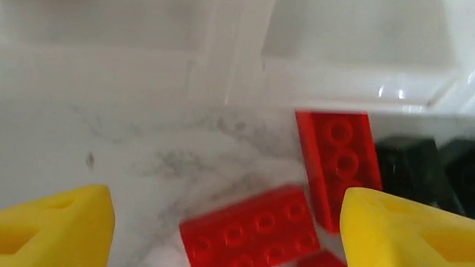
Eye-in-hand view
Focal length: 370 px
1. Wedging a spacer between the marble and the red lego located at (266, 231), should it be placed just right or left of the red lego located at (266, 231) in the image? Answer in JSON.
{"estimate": "left"}
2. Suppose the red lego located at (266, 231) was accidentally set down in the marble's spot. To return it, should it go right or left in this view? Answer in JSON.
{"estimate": "right"}
